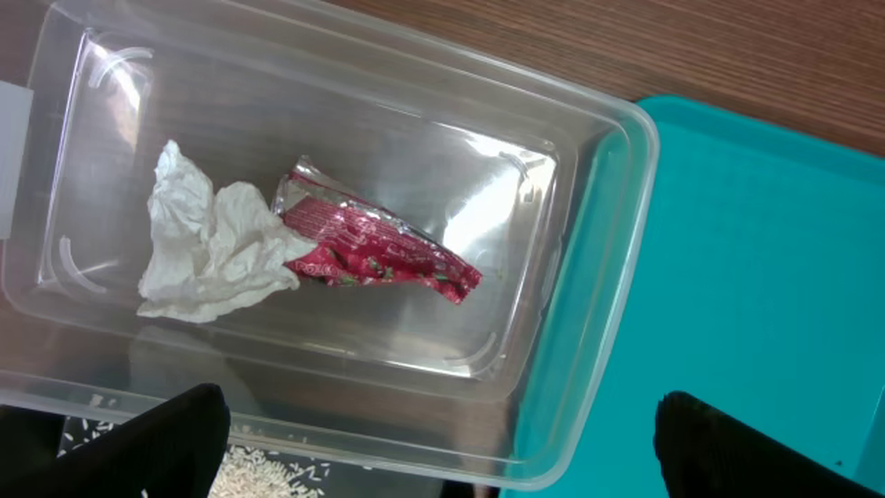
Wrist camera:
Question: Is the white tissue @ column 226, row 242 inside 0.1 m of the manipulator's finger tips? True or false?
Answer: False

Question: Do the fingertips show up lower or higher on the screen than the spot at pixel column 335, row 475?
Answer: Higher

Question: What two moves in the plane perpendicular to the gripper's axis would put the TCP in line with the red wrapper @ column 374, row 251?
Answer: Left: 0.040 m, then down: 0.042 m

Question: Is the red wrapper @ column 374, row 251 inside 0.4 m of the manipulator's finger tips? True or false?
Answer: True

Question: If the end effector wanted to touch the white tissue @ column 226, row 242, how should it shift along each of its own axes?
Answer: Left: 0.116 m, then down: 0.029 m, then forward: 0.145 m

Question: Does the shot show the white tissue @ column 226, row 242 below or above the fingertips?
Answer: Above

